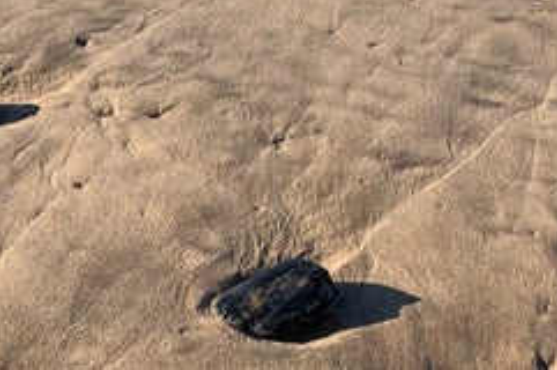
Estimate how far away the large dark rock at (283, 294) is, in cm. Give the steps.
Edges: (231, 329), (332, 276)
Physical size ≈ 24.5 cm
Apparent size = sqrt((332 - 231)^2 + (329 - 276)^2) = 114 px
Focal length ≈ 1110 px
Depth = focal length * physical size / apparent size = 1110 * 24.5 / 114 = 238.6 cm
